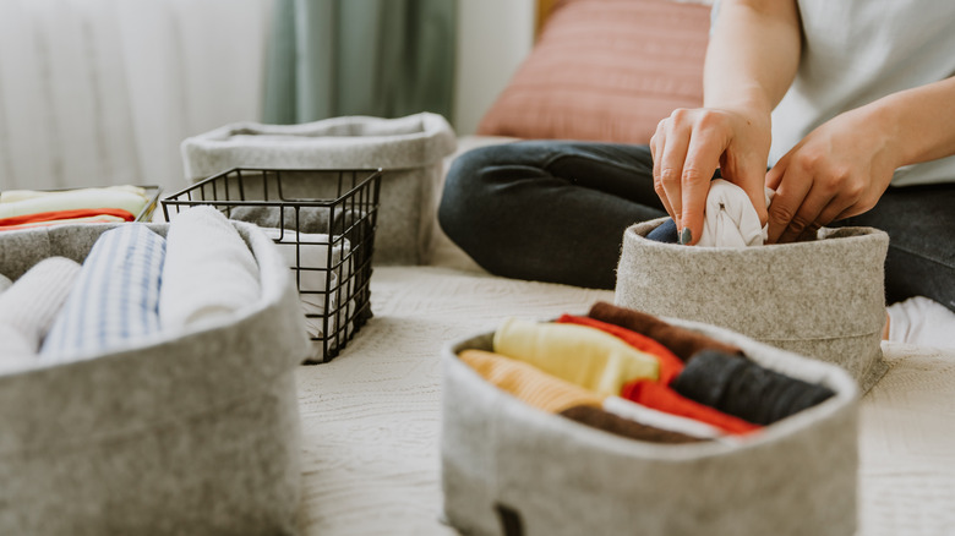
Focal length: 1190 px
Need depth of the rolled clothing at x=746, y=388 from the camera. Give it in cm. That's 65.9 cm.
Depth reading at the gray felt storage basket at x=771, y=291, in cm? It's roughly 85.0 cm from the lens.
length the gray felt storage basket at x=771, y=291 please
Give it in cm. around 19.5 cm
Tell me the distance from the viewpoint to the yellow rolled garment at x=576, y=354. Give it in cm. That's 71.6 cm.
